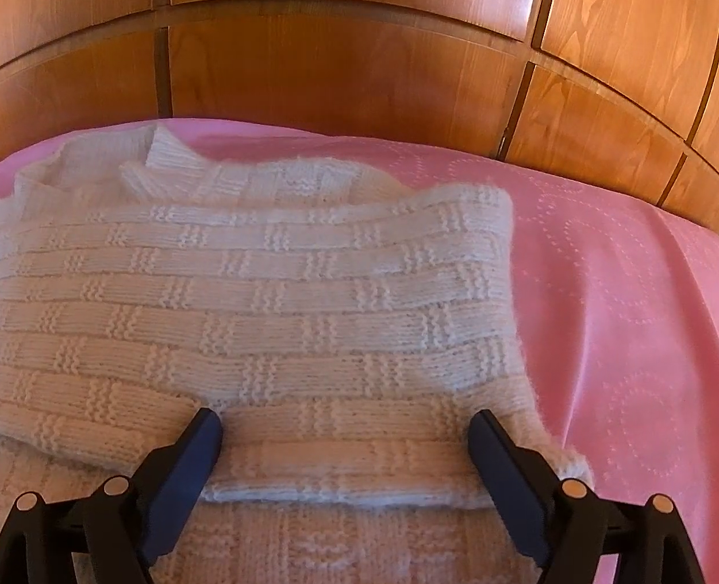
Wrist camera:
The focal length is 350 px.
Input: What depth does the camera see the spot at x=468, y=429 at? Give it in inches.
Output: 4.0 in
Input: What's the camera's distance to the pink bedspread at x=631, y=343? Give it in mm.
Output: 165 mm
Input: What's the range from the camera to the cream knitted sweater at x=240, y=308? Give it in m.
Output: 0.124 m
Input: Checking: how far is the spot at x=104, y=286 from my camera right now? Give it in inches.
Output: 4.6 in
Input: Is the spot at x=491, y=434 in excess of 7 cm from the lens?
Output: yes
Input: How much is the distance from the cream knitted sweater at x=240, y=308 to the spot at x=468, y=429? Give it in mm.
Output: 88 mm
